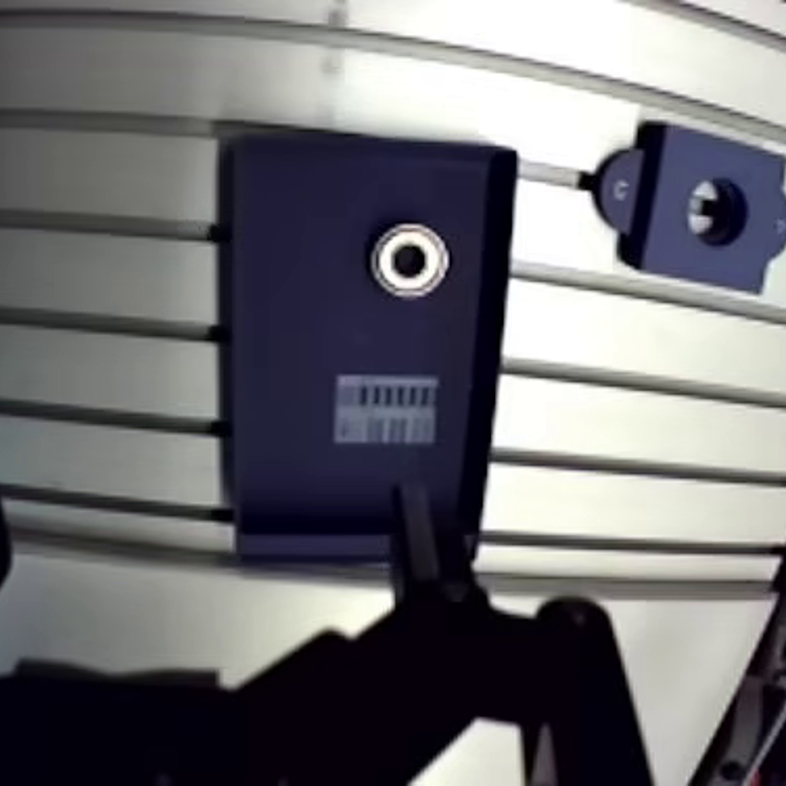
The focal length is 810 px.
(1) Tell me how far into the scene the small white label sits, measured from the camera. In m, please. Leave out the unit.
Solution: 0.402
(2) Not the length, the width: how wide is the small white label, in m? Leave out the unit.
Solution: 0.035
(3) What is the real-world size of the small white label at its longest, in m? Leave out the unit.
Solution: 0.051
